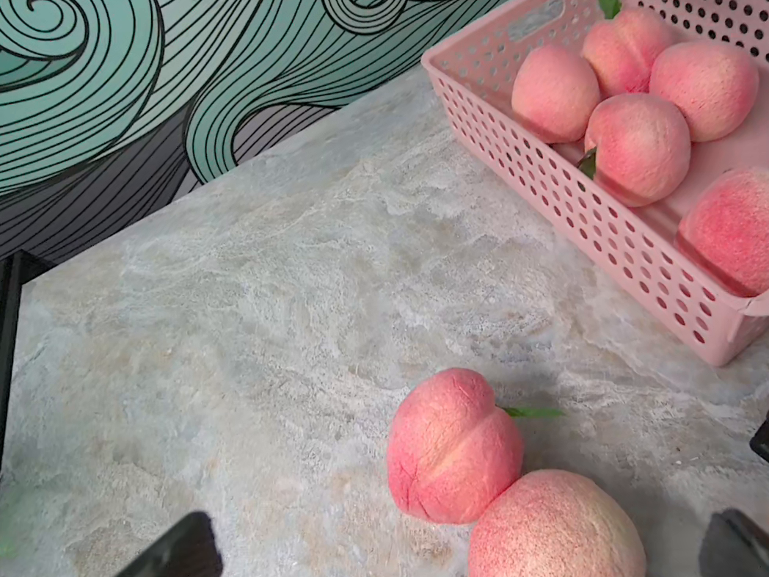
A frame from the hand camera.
Q1. Which sideways move, left or right, lines the gripper up with the pink peach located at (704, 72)?
Options: right | left
A1. right

Q2. Does 70 cm of forward motion overshoot the pink peach, in terms of where the gripper's fingertips end up?
Options: No | Yes
A2. Yes

